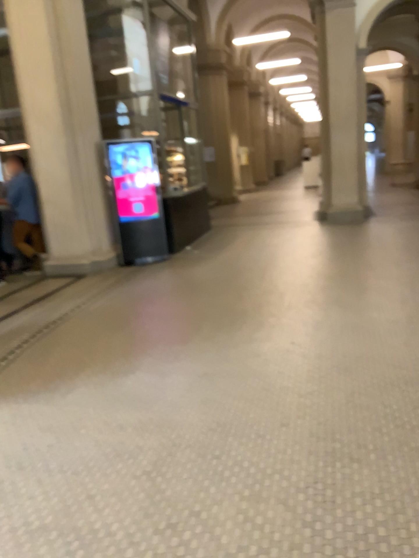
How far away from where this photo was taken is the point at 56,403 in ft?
10.0

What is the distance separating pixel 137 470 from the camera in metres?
2.30

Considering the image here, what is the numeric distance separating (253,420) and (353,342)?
1295 millimetres

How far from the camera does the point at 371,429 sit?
2.45 m

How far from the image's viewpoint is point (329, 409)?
267cm

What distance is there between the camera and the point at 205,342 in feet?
12.6

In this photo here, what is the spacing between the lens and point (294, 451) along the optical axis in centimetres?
233

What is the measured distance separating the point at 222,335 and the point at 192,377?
76 centimetres

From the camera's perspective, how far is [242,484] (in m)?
2.13

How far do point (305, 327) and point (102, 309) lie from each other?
86.6 inches

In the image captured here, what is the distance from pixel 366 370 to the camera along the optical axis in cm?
309

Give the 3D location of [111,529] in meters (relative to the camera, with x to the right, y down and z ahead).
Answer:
(-0.41, 1.04, 1.93)

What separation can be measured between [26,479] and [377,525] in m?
1.63

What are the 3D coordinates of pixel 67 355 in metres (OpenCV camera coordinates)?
(-1.17, 0.64, 3.85)

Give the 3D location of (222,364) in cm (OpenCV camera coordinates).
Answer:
(9, 63, 341)

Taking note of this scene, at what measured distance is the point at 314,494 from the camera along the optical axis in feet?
6.64

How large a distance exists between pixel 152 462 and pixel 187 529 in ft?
1.67

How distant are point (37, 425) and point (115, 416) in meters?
0.47
